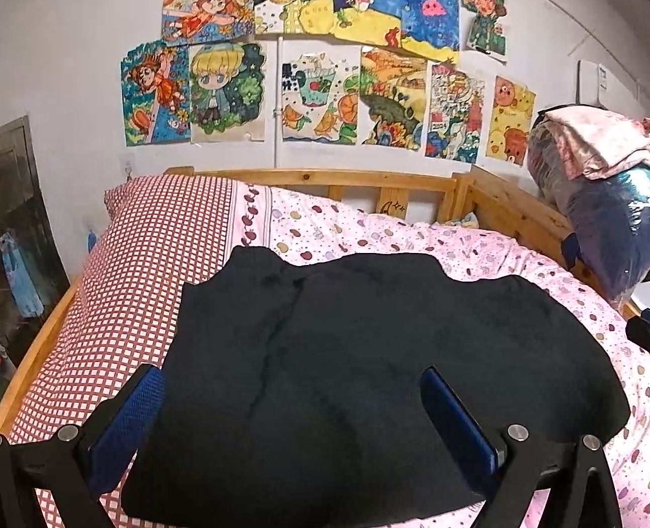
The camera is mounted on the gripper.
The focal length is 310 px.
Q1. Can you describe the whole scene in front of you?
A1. I see a wooden bed with pink printed and red-checked bedding, and a large black piece of fabric spread out on it. Colorful pictures cover the white wall behind the bed. A full, bulky bag with pink cloth on top sits at the right.

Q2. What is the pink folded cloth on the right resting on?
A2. It is resting on top of a bulky, dark stuffed bag.

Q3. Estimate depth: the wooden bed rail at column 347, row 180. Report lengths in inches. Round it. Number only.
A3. 39

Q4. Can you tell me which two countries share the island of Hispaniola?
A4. Haiti and the Dominican Republic share the island of Hispaniola.

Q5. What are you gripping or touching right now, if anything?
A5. Nothing that I can see gripped

